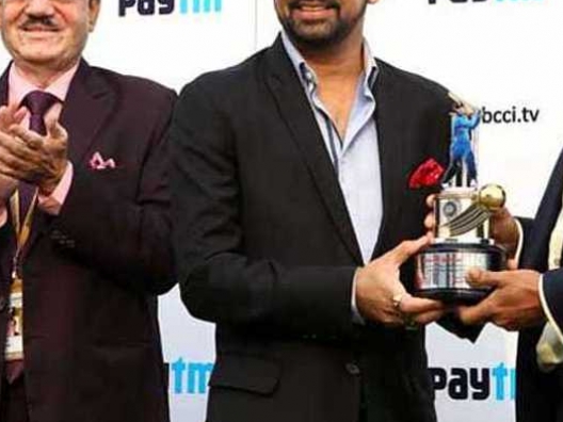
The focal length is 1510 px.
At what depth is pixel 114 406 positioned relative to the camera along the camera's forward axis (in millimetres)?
3393

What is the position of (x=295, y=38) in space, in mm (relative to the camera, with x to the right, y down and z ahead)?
(30, -361, 3149)

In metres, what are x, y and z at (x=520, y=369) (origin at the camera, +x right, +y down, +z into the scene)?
(0.48, 0.32, 3.03)

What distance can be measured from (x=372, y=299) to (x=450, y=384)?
169 cm

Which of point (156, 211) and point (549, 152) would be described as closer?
point (156, 211)

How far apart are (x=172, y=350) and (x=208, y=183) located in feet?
6.11

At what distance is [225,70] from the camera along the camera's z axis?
319 cm

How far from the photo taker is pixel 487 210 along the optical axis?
9.63ft

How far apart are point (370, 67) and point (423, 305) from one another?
61 centimetres

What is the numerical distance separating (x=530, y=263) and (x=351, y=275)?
37 cm

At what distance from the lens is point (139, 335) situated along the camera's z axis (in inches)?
136

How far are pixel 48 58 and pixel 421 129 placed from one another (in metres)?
0.92

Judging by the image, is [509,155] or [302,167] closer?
[302,167]

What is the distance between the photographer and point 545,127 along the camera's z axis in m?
4.40

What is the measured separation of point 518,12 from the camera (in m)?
4.46

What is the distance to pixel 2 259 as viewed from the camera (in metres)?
3.41

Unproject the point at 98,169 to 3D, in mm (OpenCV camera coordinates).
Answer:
(-414, -93, 3423)

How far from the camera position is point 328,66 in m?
3.20

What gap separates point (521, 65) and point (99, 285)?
1.63m

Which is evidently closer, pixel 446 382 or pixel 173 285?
pixel 173 285

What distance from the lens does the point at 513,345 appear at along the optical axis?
4467mm
